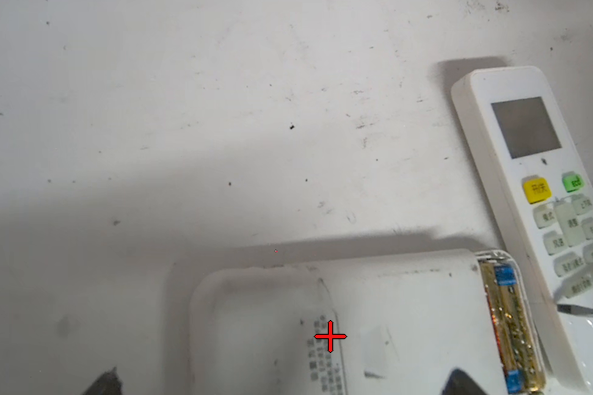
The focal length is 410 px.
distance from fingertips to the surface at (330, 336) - 3.5cm.
